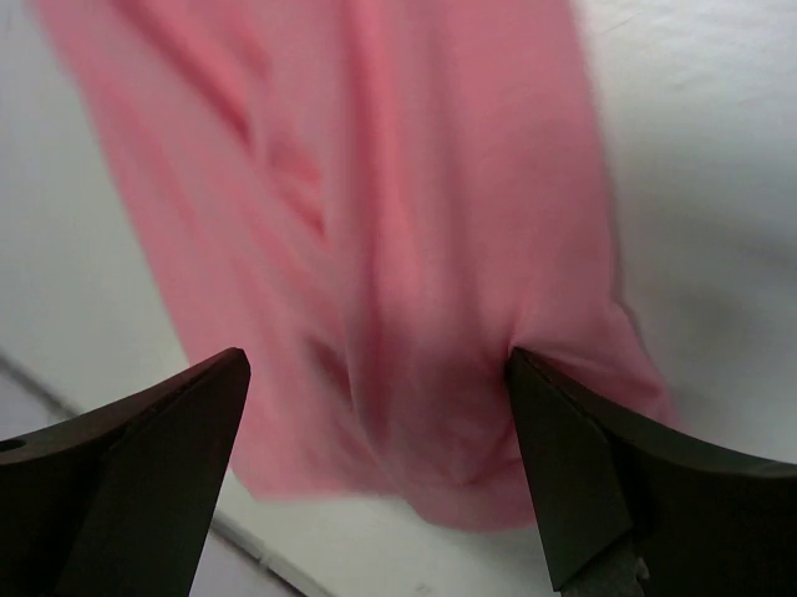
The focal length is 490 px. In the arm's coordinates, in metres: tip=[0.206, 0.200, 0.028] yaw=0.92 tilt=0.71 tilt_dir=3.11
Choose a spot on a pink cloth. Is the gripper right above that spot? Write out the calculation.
Pink cloth: pixel (361, 183)
Going straight down, the gripper lands at: (389, 351)
Error right in the image ≈ -0.009 m
Error up in the image ≈ 0.053 m
Image right, in the arm's axes = (cos(yaw), sin(yaw)) = (cos(0.92), sin(0.92)) = (0.606, 0.796)
Image up, in the arm's axes = (-sin(yaw), cos(yaw)) = (-0.796, 0.606)
Move = error right * image right + error up * image up = -0.009 * (0.606, 0.796) + 0.053 * (-0.796, 0.606) = (-0.048, 0.025) m
New position = tip + move = (0.206, 0.200) + (-0.048, 0.025) = (0.158, 0.225) m
Distance to move = sqrt((-0.048)^2 + 0.025^2) = 0.054 m
Lined up (within 0.02 m)? 0.054 >= 0.02, so no
